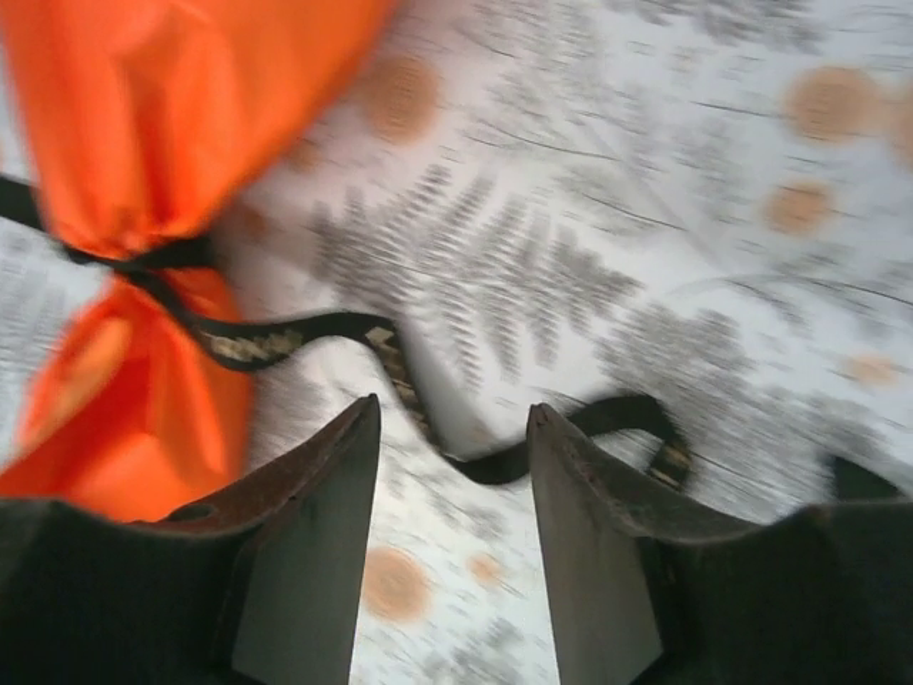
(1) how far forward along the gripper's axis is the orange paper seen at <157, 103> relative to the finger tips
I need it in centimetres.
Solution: 12.5
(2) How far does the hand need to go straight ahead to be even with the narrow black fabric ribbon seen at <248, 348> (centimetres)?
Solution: 7.4
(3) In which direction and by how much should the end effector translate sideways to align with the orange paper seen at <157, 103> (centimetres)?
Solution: left 11.5
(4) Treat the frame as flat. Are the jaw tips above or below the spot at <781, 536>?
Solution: above
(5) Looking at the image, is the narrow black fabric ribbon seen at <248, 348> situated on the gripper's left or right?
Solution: left
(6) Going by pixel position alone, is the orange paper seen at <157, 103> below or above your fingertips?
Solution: above
